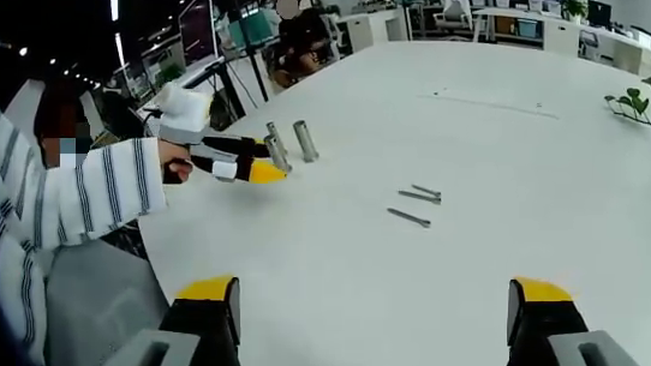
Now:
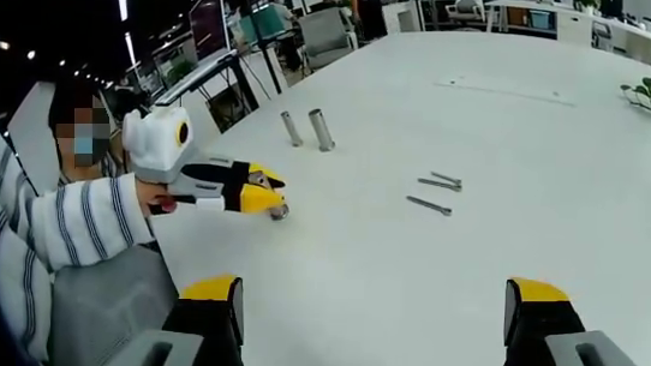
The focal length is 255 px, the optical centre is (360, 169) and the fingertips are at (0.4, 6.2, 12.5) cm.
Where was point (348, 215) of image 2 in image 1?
[331, 226]
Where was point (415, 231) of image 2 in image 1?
[395, 243]
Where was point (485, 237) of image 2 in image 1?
[464, 248]
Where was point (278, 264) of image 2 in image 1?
[266, 271]
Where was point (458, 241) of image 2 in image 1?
[438, 253]
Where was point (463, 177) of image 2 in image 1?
[442, 189]
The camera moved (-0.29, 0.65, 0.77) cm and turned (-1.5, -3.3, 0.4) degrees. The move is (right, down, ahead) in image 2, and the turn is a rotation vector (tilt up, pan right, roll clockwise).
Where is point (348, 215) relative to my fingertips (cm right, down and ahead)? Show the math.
Same point in image 1: (331, 226)
Lens distortion: small
With the camera's turn undone = (331, 226) rotated by (1.5, 3.3, -0.4) degrees = (346, 219)
Shift in y = 219 - 215 = 4 px, too small to triangulate
Estimated depth ~ 27.9 cm
Right of the camera = (x - centre x) * depth / focal length = (348 - 360) * 27.9 / 255 = -1.3 cm
Down from the camera = (y - centre y) * depth / focal length = (215 - 169) * 27.9 / 255 = 5.0 cm
Offset = (right, down, depth) - fingertips = (-1.3, 5.0, 27.9) - (0.4, 6.2, 12.5) = (-1.7, -1.2, 15.4) cm
Between the fingers? no
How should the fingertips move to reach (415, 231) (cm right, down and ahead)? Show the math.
Same point in image 1: (395, 243)
Lens distortion: small
With the camera's turn undone = (395, 243) rotated by (1.5, 3.3, -0.4) degrees = (410, 236)
Shift in x = 410 - 415 = -5 px, too small to triangulate
Estimated depth ~ 24.0 cm
Right of the camera ~ 5.4 cm
Down from the camera ~ 6.0 cm
Offset = (right, down, depth) - fingertips = (5.4, 6.0, 24.0) - (0.4, 6.2, 12.5) = (5.0, -0.2, 11.5) cm
Between the fingers? no
